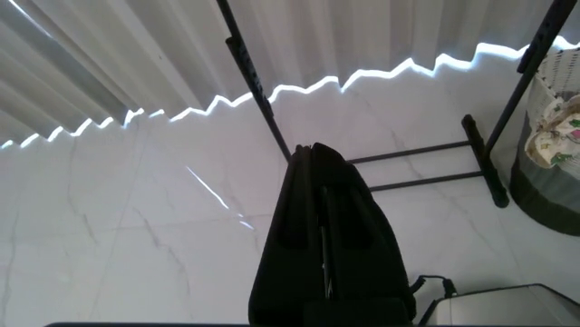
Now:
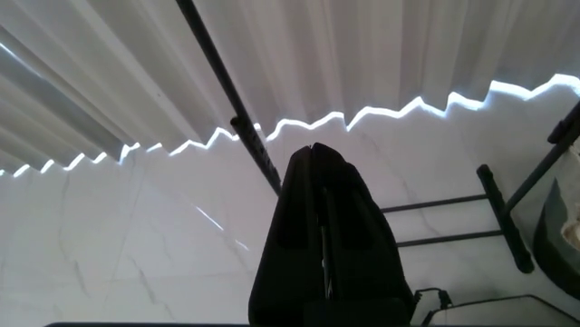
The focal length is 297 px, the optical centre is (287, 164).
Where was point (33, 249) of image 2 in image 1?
[44, 205]
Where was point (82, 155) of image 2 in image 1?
[89, 121]
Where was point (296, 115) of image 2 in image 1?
[292, 81]
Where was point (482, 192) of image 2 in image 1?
[465, 139]
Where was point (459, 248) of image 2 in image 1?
[443, 189]
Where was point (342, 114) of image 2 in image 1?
[336, 78]
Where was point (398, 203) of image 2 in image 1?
[386, 151]
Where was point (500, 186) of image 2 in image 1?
[482, 134]
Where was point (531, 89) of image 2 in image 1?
[517, 49]
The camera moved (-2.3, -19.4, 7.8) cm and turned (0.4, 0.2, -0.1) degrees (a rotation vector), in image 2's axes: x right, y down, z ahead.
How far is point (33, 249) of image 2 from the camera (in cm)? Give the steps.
In image 1: (44, 205)
Lens distortion: small
Corrected for the turn = (44, 205) rotated by (-0.4, -0.2, 0.1) degrees = (42, 207)
Shift in y = 207 - 249 = -42 px
Pixels from centre = 207 - 164 = 43 px
Depth = (focal length * move down - pixels from centre * move ahead) / shift = (297 * (-19.4) - 43 * 7.8) / (-42) = (-5761.8 - 335.4) / (-42) = -6097.2 / (-42) = 145.2 cm
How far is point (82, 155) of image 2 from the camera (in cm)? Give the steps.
In image 1: (89, 121)
Lens distortion: small
Corrected for the turn = (89, 121) rotated by (-0.4, -0.2, 0.1) degrees = (88, 123)
Shift in y = 123 - 155 = -32 px
Pixels from centre = 123 - 164 = -41 px
Depth = (focal length * move down - pixels from centre * move ahead) / shift = (297 * (-19.4) - (-41) * 7.8) / (-32) = (-5761.8 - (-319.8)) / (-32) = -5442 / (-32) = 170.1 cm
